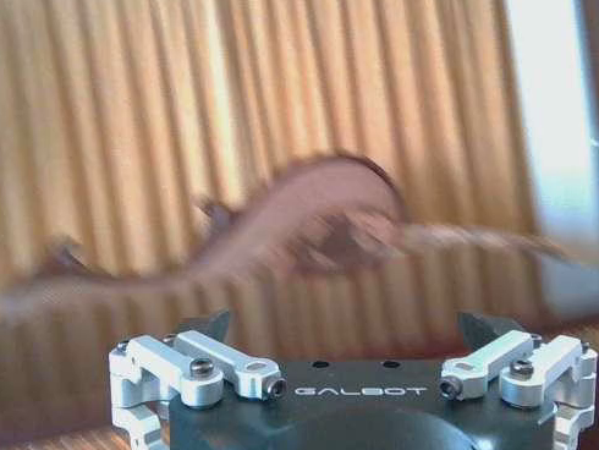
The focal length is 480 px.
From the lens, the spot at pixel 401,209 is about 6.6 feet away.
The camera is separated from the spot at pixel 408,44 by 8.4 feet.
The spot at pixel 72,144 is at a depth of 7.8 feet.
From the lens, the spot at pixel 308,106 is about 8.3 feet away.
